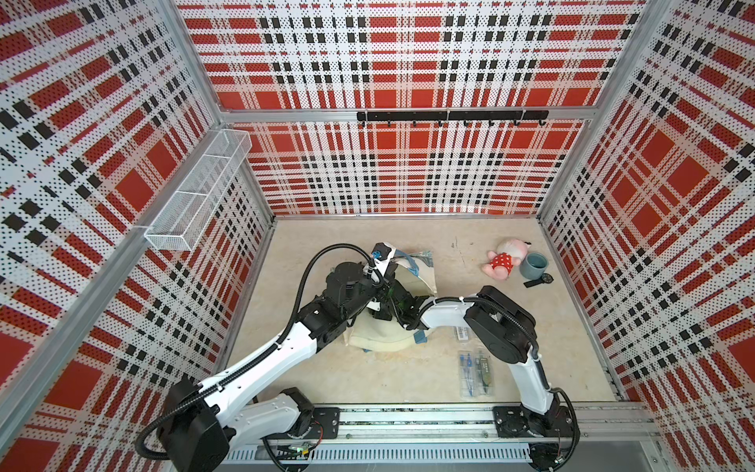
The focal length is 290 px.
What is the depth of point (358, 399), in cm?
80.1
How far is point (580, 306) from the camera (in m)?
1.02
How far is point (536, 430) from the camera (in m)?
0.66
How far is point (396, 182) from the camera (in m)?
1.17
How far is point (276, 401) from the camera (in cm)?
61.5
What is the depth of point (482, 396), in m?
0.80
